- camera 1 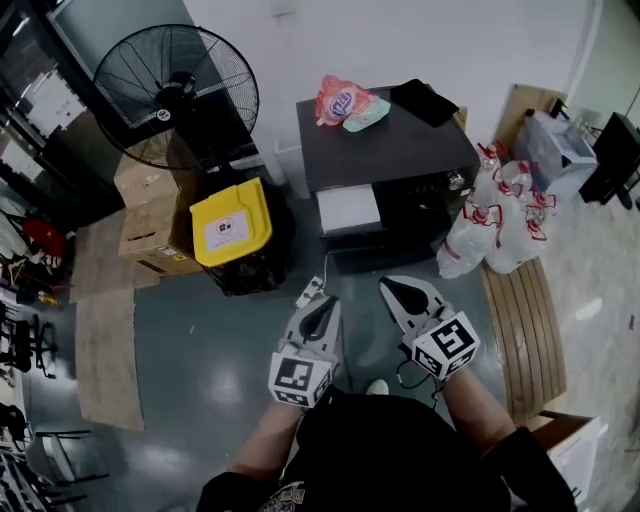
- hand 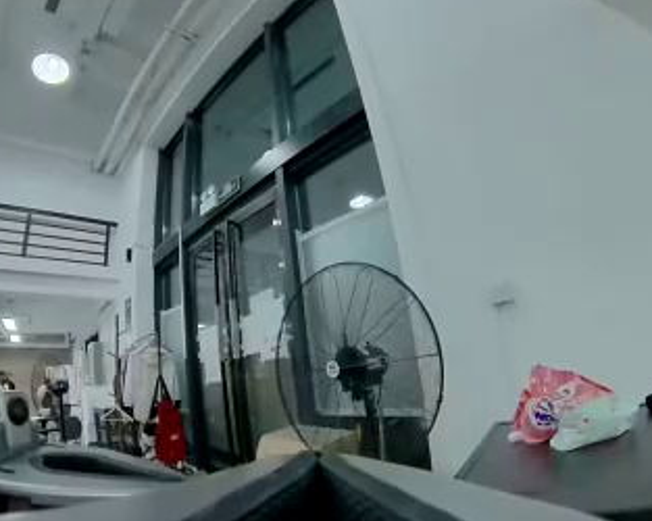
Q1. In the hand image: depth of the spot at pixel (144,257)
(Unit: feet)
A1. 12.5 feet

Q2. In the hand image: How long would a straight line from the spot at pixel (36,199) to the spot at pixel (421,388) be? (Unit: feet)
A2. 18.4 feet

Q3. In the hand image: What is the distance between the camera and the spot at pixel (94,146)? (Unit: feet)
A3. 14.6 feet

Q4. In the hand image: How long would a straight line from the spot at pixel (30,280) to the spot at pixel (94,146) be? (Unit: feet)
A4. 7.9 feet

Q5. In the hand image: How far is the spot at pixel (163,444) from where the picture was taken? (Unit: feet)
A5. 7.4 feet

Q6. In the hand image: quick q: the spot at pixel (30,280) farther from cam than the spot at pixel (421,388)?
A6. yes

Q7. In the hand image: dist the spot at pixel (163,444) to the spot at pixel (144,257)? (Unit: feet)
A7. 8.1 feet

